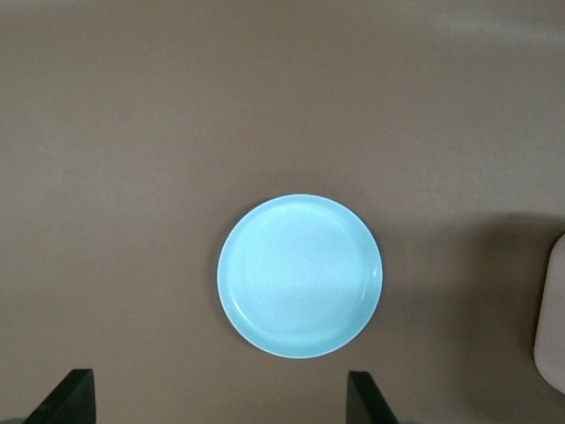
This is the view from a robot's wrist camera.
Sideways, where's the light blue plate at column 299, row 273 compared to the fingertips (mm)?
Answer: 70 to the right
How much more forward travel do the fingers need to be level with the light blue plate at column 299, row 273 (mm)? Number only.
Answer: 330
